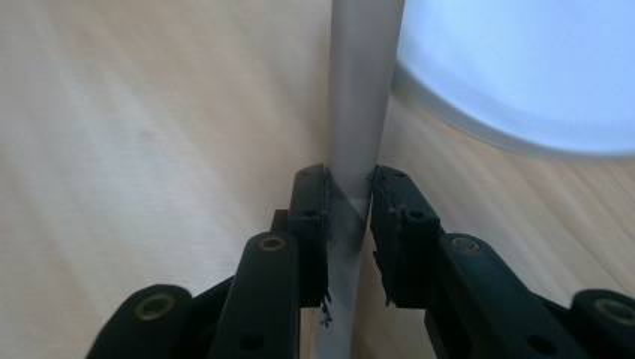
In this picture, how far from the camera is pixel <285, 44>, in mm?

136 mm

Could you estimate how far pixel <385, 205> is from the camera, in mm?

84 mm

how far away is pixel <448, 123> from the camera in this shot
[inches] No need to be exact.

5 in

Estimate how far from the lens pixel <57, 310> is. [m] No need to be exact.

0.12 m

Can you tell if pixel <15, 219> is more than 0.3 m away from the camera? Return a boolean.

False

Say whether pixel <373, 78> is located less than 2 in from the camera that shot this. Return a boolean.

False

